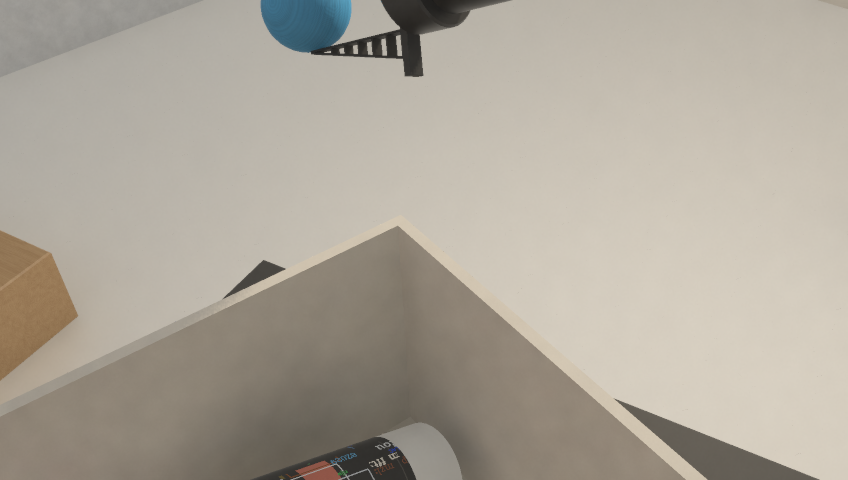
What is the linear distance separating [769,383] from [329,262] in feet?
4.92

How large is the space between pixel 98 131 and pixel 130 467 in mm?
2298

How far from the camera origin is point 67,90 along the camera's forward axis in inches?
111.53

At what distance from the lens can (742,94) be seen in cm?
268.3

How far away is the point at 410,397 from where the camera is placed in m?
0.70

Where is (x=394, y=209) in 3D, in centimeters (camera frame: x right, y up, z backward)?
(-8.1, 8.4, -228.4)

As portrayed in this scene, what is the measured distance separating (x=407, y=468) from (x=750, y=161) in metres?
2.09

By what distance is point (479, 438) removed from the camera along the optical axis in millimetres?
619

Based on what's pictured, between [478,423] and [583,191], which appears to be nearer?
[478,423]

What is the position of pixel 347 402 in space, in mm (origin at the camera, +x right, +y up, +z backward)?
(-61, -129, -657)

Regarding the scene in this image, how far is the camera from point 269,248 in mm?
2175

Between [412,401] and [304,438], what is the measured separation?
0.10 meters

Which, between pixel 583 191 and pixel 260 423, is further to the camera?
pixel 583 191

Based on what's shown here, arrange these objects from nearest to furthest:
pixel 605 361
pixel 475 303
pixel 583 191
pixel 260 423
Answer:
1. pixel 475 303
2. pixel 260 423
3. pixel 605 361
4. pixel 583 191

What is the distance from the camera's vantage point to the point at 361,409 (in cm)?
67.4

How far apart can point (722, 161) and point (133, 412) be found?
2.18 metres

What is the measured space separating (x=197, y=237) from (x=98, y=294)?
293 millimetres

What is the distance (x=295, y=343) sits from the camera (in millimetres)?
583

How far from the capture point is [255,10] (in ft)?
10.71

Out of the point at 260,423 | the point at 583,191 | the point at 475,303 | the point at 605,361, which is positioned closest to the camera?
the point at 475,303

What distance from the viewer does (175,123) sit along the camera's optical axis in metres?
2.65

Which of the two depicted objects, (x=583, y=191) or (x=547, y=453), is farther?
(x=583, y=191)

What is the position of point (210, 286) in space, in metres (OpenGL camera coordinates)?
(-0.533, -0.116, -2.071)
